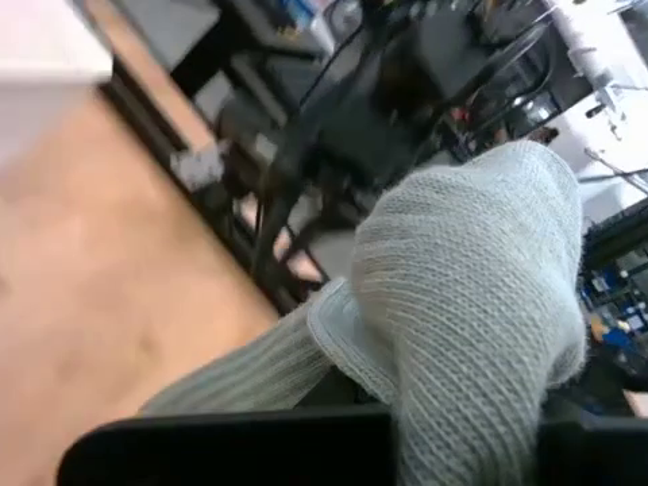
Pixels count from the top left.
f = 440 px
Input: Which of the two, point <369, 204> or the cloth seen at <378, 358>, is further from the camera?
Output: Point <369, 204>.
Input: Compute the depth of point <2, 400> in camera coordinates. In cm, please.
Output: 37.4 cm from the camera.
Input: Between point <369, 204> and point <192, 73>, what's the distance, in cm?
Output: Best guess: 81.1 cm.
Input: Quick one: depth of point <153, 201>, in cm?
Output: Close to 62.5 cm.
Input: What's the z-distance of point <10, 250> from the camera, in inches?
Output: About 17.5 in from the camera.
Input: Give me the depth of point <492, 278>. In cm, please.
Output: 7.2 cm.
